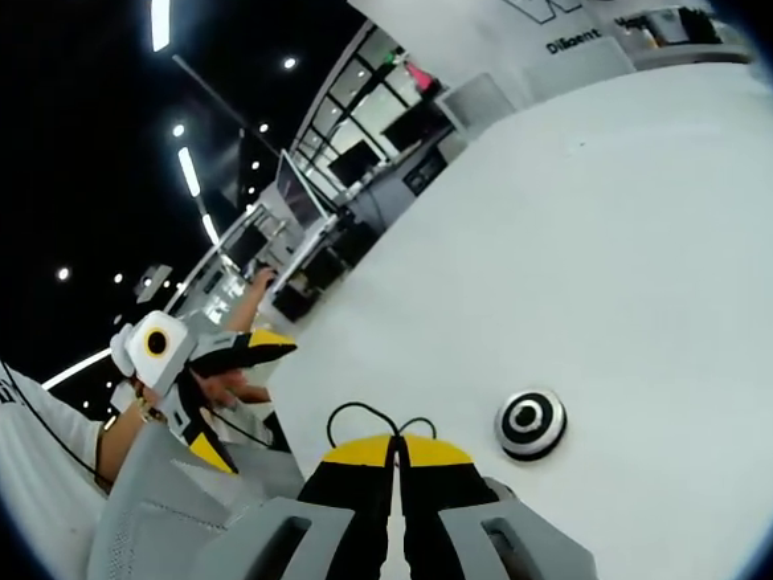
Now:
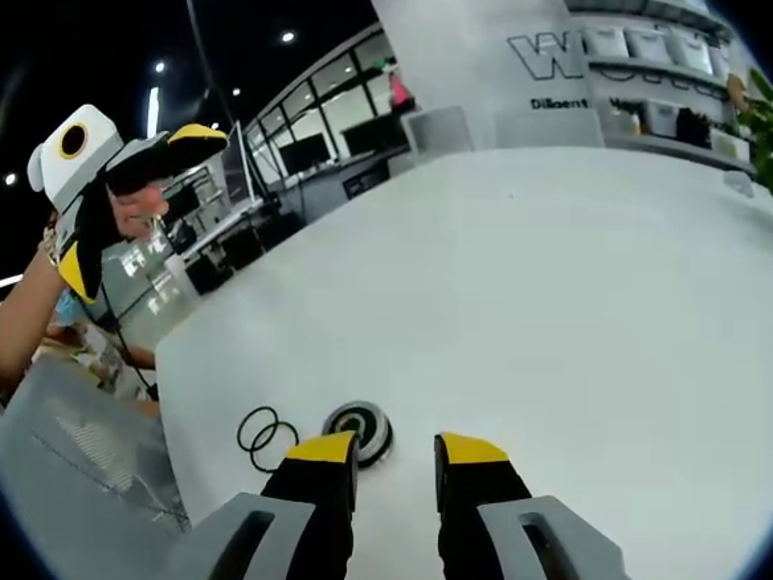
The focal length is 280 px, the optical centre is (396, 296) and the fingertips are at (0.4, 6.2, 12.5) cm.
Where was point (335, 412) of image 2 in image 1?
[505, 404]
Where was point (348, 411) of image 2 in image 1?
[520, 399]
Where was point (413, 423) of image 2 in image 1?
[583, 404]
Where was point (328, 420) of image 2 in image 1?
[498, 414]
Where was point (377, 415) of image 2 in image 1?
[552, 398]
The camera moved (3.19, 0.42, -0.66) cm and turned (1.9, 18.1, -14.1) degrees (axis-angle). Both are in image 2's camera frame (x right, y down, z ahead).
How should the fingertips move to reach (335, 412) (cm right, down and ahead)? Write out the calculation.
Match in image 1: (505, 404)
Lens distortion: too large to triangulate
Depth ≈ 16.4 cm
Right of the camera ≈ -3.9 cm
Down from the camera ≈ 7.3 cm
Offset = (right, down, depth) - fingertips = (-3.9, 7.3, 16.4) - (0.4, 6.2, 12.5) = (-4.3, 1.1, 3.9) cm
If I closed now, would that point be between the fingertips? no
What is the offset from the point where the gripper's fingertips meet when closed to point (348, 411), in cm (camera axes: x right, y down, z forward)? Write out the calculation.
Match in image 1: (520, 399)
Lens distortion: too large to triangulate
Depth ≈ 16.1 cm
Right of the camera ≈ -2.9 cm
Down from the camera ≈ 7.1 cm
Offset = (right, down, depth) - fingertips = (-2.9, 7.1, 16.1) - (0.4, 6.2, 12.5) = (-3.3, 0.9, 3.6) cm
If I closed now, would that point be between the fingertips? no
